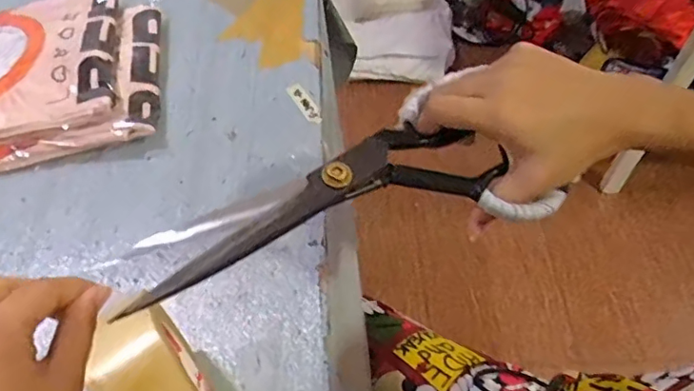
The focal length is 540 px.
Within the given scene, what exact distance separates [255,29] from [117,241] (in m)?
0.329

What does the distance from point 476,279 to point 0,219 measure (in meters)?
0.892

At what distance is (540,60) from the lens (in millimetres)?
331

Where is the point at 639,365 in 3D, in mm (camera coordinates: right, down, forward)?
(587, 342, 1092)

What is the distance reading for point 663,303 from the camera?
112.9cm

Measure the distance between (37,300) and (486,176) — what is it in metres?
0.253

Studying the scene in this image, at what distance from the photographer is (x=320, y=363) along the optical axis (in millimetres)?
434

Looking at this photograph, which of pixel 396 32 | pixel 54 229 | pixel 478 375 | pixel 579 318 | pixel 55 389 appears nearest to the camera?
pixel 55 389

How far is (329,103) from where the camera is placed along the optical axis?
2.069 feet

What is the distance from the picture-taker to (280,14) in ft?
2.274

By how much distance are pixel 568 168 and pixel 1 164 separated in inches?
20.92

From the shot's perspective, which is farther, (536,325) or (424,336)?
(536,325)

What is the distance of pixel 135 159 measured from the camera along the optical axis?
22.02 inches

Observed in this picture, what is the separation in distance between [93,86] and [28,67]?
0.280 feet

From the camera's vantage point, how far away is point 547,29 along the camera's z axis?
1.574 meters

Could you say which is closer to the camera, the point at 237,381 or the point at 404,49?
the point at 237,381

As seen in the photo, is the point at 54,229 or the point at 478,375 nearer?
the point at 54,229

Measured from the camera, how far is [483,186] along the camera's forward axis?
343 mm

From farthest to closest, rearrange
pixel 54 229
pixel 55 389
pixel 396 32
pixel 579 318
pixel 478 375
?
pixel 396 32
pixel 579 318
pixel 478 375
pixel 54 229
pixel 55 389

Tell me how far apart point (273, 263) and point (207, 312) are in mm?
71

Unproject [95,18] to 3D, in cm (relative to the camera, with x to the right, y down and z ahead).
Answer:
(-29.2, -20.6, 63.2)

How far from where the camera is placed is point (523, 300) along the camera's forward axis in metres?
1.156

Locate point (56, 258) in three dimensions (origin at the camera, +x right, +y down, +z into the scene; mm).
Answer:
(-270, 58, 506)
